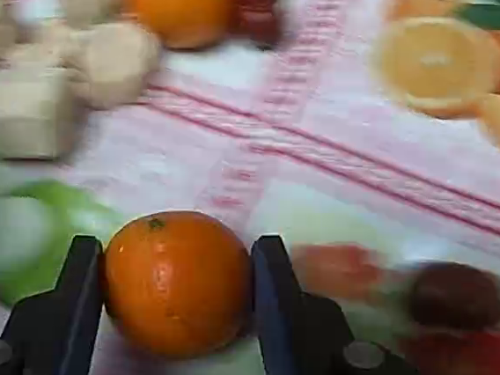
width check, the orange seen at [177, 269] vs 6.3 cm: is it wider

nope

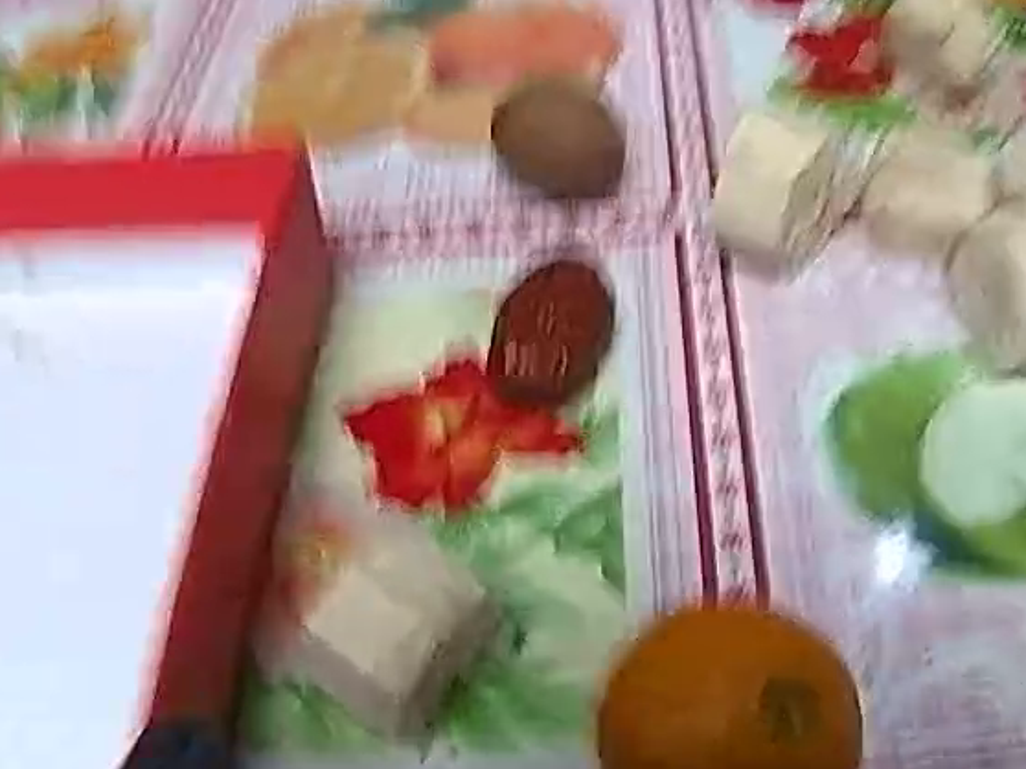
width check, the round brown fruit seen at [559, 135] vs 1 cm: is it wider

yep

